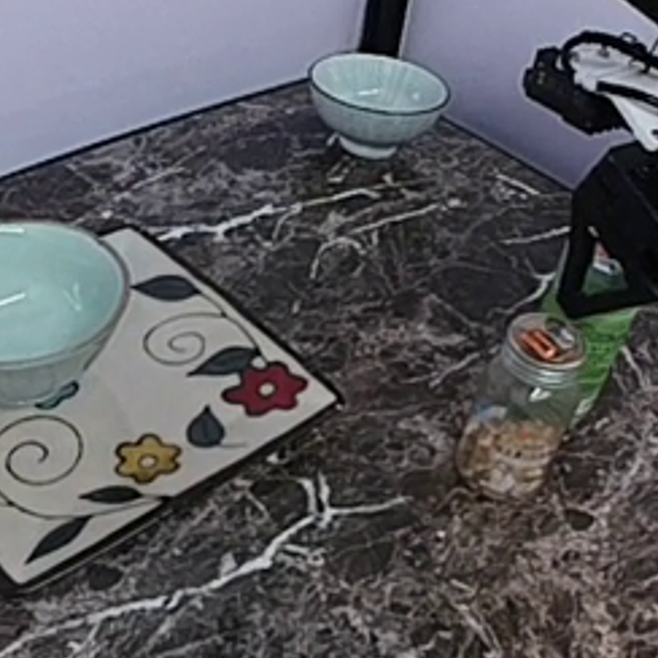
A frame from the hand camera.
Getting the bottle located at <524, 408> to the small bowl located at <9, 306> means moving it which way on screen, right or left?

left

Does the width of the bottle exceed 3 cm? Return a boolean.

true

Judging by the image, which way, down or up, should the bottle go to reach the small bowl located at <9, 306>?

up

